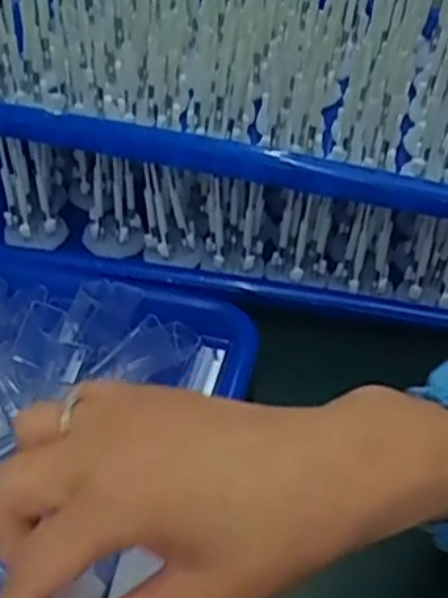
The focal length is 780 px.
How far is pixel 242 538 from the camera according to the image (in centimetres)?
23.0

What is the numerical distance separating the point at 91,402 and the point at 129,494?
0.055 m

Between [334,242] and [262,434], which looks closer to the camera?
[262,434]

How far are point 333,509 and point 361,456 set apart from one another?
20 millimetres

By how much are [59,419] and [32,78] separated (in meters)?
0.252

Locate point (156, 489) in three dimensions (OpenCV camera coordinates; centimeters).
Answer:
(-2.0, 5.6, 22.9)

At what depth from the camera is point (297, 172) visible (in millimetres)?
401

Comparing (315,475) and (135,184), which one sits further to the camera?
(135,184)

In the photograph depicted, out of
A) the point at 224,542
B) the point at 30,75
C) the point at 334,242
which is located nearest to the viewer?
the point at 224,542

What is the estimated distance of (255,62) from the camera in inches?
19.06

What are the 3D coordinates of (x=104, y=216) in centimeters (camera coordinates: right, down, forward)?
(-7.4, -5.1, 48.5)

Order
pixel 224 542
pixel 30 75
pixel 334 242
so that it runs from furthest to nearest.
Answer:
pixel 334 242, pixel 30 75, pixel 224 542

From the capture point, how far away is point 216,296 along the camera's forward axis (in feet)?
1.440

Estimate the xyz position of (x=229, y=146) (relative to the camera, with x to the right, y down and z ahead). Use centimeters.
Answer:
(0.3, -7.7, 39.8)

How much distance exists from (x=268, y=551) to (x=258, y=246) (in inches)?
10.69

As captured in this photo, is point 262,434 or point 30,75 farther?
point 30,75

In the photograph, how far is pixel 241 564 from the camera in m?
0.231

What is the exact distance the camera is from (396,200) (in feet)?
1.298

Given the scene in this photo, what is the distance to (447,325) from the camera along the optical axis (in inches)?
16.95

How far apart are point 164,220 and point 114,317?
0.223 ft

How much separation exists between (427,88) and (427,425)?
0.892 ft

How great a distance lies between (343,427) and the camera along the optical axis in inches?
9.96

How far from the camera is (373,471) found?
23.7 cm
